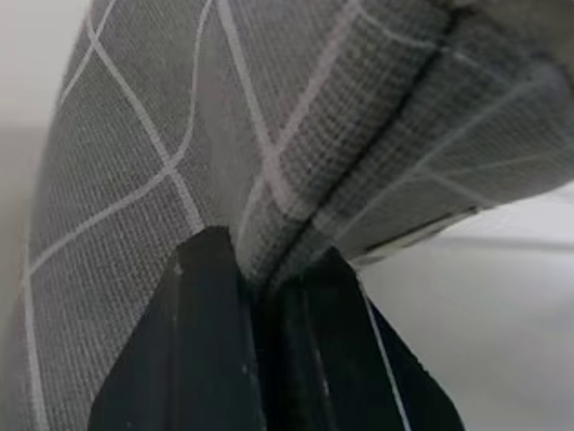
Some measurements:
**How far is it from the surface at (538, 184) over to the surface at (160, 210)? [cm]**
6 centimetres or so.

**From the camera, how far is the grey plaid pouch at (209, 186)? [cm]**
Around 11 centimetres.

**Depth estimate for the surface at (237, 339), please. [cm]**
That's 7 centimetres.

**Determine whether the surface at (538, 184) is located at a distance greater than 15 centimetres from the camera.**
no

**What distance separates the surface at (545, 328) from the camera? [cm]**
24 centimetres, roughly.

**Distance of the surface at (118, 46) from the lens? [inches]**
Depth: 5 inches.

